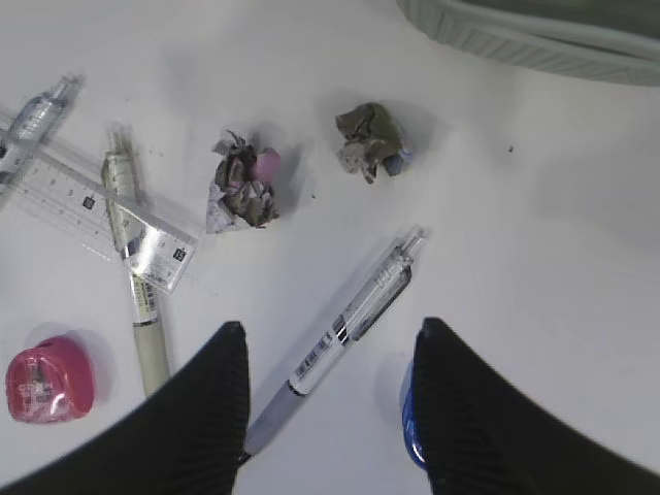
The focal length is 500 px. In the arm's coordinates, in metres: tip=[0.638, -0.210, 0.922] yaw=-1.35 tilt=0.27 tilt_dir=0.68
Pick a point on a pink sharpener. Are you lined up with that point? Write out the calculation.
Pink sharpener: pixel (48, 382)
Going straight down, the gripper lands at: (354, 233)
Offset right in the image ≈ -0.146 m
Offset up in the image ≈ -0.072 m
Image right, in the arm's axes = (cos(yaw), sin(yaw)) = (cos(-1.35), sin(-1.35)) = (0.219, -0.976)
Image up, in the arm's axes = (-sin(yaw), cos(yaw)) = (0.976, 0.219)
Move = offset right · image right + offset up · image up = -0.146 · (0.219, -0.976) + (-0.072) · (0.976, 0.219) = (-0.102, 0.127) m
Target = tip + move = (0.638, -0.210) + (-0.102, 0.127) = (0.536, -0.083) m
Length of the move = √((-0.102)² + 0.127²) = 0.163 m
Lined up (within 0.02 m)? 0.163 ≥ 0.02, so no
